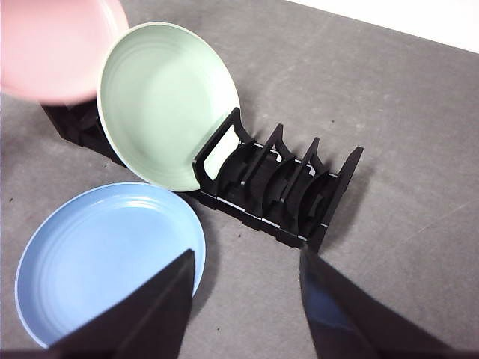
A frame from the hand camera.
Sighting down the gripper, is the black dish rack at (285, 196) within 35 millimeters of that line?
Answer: No.
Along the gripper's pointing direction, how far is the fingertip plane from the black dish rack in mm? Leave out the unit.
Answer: 216
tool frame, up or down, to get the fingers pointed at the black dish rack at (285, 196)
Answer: down
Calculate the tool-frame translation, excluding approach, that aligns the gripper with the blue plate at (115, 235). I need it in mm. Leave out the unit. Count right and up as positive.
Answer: -154, -136
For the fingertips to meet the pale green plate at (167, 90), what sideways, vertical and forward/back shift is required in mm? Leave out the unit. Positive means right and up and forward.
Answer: -99, +22, +335
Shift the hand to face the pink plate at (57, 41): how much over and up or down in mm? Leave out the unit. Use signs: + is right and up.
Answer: -242, +79
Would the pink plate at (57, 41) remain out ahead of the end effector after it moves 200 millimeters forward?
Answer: Yes.
